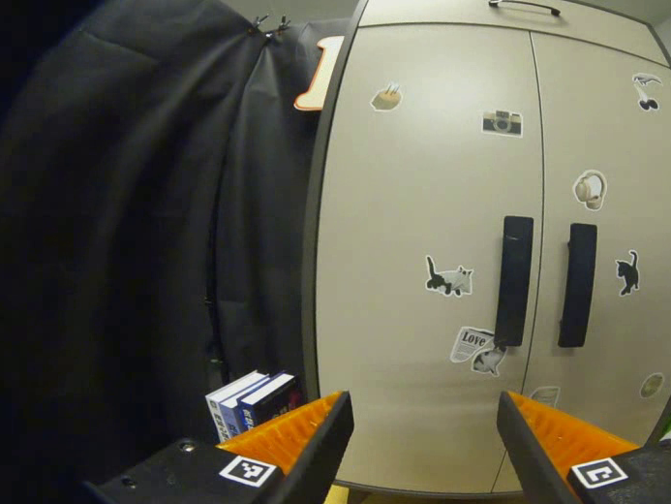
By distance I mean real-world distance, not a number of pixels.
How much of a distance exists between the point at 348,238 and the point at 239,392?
379mm

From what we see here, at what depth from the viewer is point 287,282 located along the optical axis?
76.2cm

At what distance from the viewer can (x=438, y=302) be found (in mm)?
298

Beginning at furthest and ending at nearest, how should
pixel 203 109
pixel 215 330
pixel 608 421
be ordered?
pixel 215 330
pixel 203 109
pixel 608 421

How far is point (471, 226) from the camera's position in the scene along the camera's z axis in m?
0.29

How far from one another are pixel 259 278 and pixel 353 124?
0.54 meters

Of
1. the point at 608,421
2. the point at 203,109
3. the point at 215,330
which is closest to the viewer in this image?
the point at 608,421

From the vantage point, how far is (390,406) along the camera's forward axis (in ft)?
1.04

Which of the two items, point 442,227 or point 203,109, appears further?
point 203,109

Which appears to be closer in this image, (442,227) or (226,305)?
(442,227)

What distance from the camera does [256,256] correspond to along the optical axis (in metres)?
0.76

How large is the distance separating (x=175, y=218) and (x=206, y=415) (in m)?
0.56

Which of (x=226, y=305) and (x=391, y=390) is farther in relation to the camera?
(x=226, y=305)

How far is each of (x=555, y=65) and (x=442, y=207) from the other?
0.27 metres

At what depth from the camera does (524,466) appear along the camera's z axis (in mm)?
71

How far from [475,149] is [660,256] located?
266 millimetres

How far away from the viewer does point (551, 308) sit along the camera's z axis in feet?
0.84

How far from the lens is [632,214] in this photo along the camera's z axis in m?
0.22

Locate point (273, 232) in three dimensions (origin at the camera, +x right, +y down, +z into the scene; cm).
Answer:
(-15.5, -5.5, 75.6)

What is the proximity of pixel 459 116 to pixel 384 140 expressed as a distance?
0.09m

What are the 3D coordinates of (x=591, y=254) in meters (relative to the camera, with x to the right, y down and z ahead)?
(0.240, 0.001, 0.221)

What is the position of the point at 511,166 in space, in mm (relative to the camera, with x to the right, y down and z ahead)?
(177, -105, 272)

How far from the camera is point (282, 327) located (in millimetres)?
766
